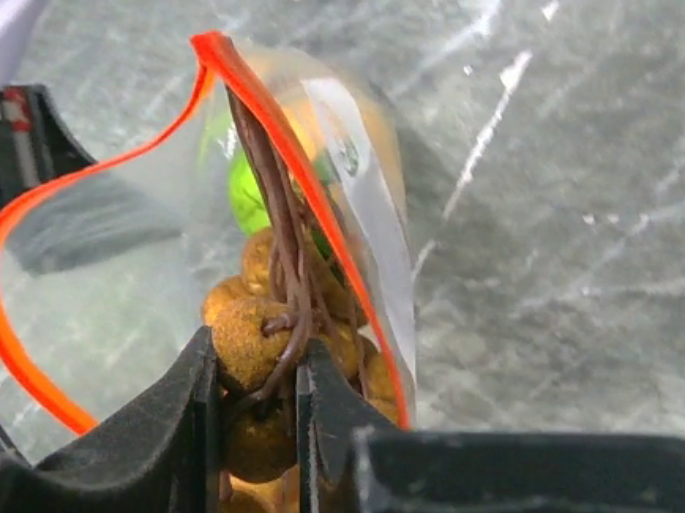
How far does the camera sit from the point at (x=291, y=453)? Report lengths in cm.
13.6 centimetres
Depth of the point at (x=671, y=172) from the viewer? Report lengths in cm.
29.9 centimetres
What's the range from the camera to the point at (x=575, y=33)? Report lengths in cm.
33.4 centimetres
I'm wondering how far the point at (x=480, y=33) is from the point at (x=543, y=292). Report lengths in cm.
15.2 centimetres
